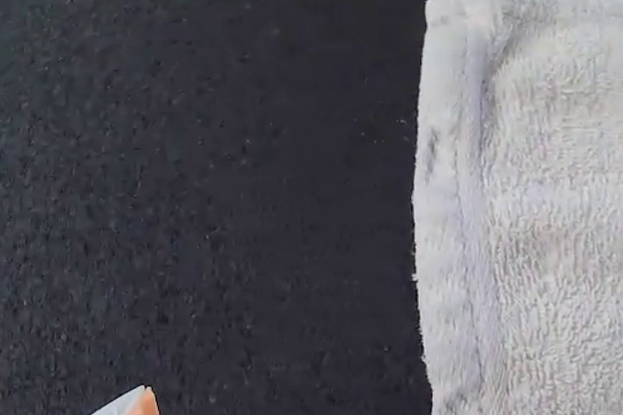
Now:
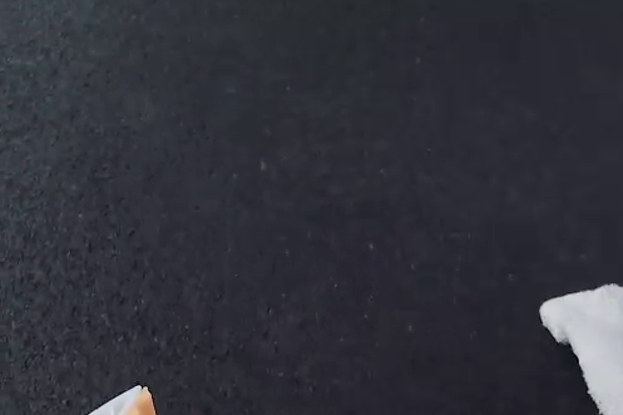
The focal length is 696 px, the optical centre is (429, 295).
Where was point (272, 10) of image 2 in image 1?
[246, 101]
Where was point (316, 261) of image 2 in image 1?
out of view
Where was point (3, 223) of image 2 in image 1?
out of view
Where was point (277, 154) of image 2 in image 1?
[262, 360]
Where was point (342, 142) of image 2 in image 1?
[351, 332]
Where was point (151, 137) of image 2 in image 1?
[102, 337]
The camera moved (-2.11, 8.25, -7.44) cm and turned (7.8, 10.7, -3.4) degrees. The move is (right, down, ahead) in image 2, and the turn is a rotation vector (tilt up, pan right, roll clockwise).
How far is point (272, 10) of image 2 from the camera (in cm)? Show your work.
In image 1: (246, 101)
Lens distortion: too large to triangulate
Depth ≈ 25.8 cm
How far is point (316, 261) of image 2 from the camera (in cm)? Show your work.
In image 1: out of view, so can't triangulate
Depth ≈ 21.3 cm
